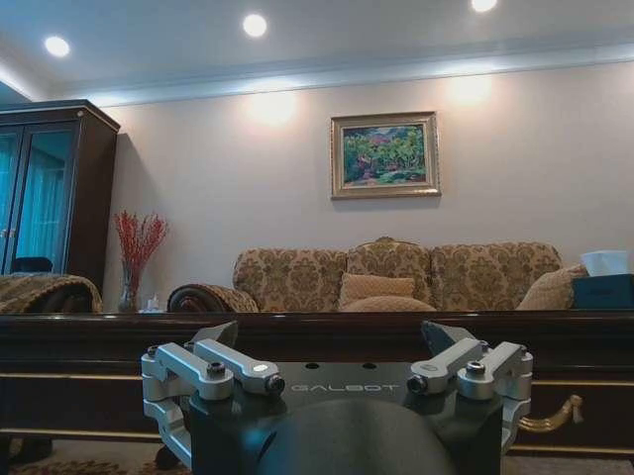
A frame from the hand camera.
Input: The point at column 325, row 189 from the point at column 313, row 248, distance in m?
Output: ~0.47 metres
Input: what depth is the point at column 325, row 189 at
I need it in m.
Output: ~3.01 metres
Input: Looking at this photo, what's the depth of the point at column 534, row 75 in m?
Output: ~2.96 metres
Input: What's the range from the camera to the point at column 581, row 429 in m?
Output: ~0.57 metres
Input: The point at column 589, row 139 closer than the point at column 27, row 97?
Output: yep
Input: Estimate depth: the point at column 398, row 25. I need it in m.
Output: ~2.84 metres
